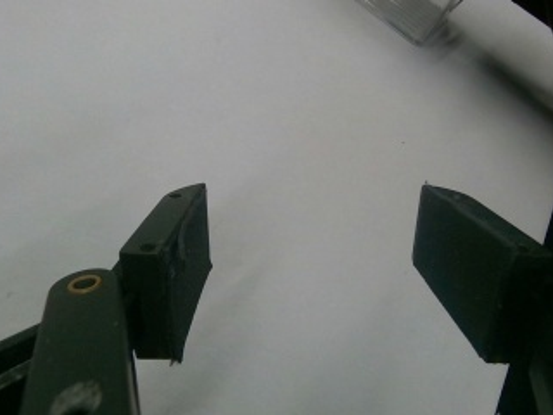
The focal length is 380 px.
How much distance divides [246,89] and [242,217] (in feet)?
0.30

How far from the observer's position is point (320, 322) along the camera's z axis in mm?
170

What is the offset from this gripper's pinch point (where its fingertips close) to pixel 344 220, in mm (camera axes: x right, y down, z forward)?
(28, 5, 93)

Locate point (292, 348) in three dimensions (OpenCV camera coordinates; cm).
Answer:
(0.7, 6.0, 16.0)

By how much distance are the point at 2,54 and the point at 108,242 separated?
0.381 ft

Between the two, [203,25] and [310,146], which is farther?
[203,25]

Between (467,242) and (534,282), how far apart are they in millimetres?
16

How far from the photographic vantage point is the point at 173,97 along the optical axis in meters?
0.21

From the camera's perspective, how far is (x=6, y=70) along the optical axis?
0.594ft

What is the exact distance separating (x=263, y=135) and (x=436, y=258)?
140mm

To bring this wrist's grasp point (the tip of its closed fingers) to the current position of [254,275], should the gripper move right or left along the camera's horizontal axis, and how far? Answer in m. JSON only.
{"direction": "left", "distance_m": 0.019}

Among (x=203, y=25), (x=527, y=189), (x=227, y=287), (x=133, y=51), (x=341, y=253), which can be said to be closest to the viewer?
(x=227, y=287)

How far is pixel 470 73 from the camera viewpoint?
1.103 ft

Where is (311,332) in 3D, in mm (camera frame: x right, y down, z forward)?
(16, 56, 166)

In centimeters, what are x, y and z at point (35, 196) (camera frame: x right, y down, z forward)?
(-10.1, -0.5, 15.6)

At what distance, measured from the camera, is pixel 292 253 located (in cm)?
18.3

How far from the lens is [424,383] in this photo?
172 mm

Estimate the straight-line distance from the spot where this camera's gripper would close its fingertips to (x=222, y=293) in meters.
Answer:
0.07

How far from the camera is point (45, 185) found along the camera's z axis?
6.27 inches

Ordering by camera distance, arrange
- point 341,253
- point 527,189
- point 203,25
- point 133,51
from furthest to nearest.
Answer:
1. point 527,189
2. point 203,25
3. point 133,51
4. point 341,253

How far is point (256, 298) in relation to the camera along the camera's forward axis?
16.6cm

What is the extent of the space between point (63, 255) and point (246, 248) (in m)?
0.08

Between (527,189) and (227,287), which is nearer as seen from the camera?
(227,287)

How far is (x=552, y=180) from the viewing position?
0.29m

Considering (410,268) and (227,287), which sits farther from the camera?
(410,268)

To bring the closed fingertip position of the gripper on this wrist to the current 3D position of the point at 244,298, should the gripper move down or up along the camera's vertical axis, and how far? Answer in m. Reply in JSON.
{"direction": "down", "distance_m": 0.038}
